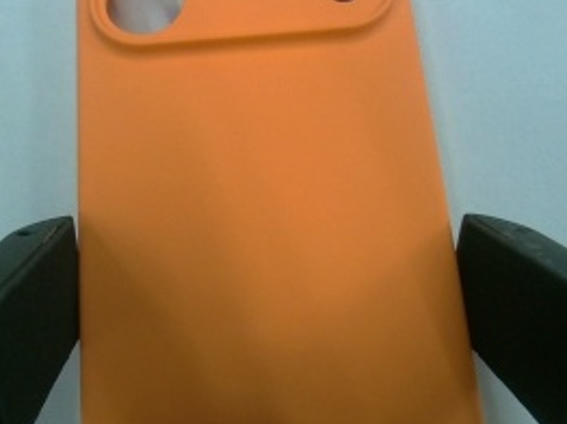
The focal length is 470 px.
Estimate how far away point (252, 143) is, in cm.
8.7
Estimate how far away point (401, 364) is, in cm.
8.1
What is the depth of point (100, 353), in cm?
8.2
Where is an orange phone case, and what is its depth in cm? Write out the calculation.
Location: (267, 262)
Opposite edges: (83, 255), (453, 251)
Apparent size = √((453 − 83)² + (255 − 251)²) = 370 px
Real size ≈ 6.6 cm
Depth = focal length × real size / apparent size = 470 × 6.6 / 370 = 8.4 cm
